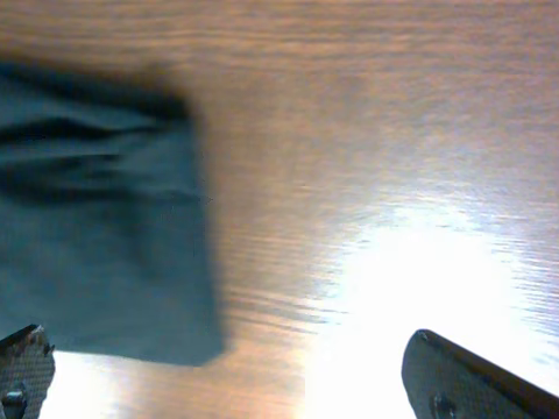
Tell me the along-axis distance from the gripper's tips to the fabric seen at (33, 199). Reply in plain English.

The fabric seen at (33, 199) is 16.7 cm ahead.

Would you say the fabric seen at (33, 199) is left or right of the gripper? Reply in plain English.

It's left for the fabric seen at (33, 199).

